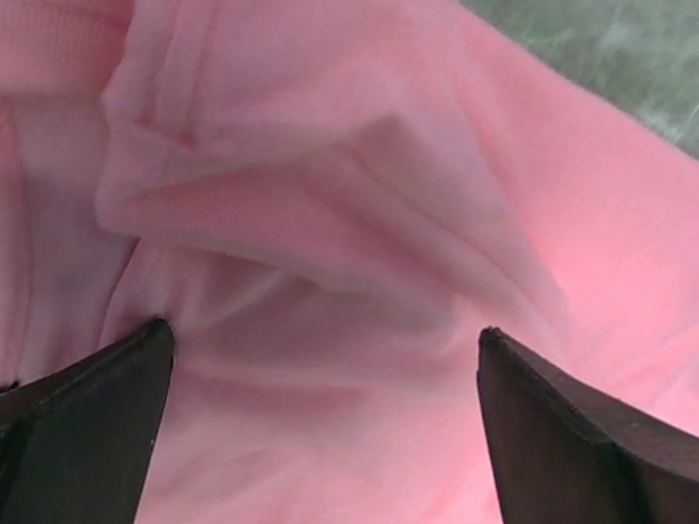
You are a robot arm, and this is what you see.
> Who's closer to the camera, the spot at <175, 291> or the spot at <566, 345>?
the spot at <175, 291>
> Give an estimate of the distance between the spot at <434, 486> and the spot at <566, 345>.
7.3cm
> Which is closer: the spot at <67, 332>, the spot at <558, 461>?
the spot at <558, 461>
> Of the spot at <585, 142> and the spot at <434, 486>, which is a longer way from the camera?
the spot at <434, 486>
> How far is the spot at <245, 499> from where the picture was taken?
19.4cm
